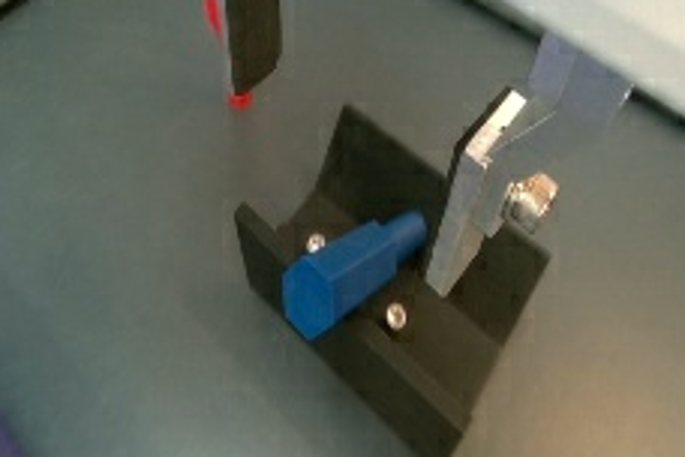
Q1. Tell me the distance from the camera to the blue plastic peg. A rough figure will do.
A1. 16 cm

